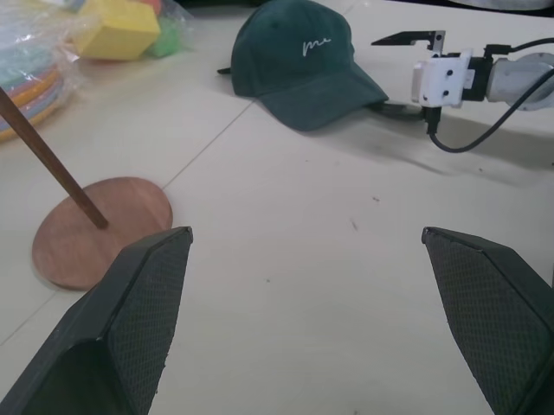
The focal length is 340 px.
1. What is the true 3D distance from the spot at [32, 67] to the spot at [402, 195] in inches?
19.5 inches.
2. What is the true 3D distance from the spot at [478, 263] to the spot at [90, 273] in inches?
13.0 inches.
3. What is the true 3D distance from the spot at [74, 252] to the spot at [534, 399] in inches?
14.4 inches.
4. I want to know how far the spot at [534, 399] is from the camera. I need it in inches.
2.4 inches.
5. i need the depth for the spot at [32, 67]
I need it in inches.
17.5 inches.
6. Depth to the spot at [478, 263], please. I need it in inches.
3.0 inches.
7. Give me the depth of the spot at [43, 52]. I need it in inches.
18.3 inches.
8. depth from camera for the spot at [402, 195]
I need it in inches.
13.8 inches.
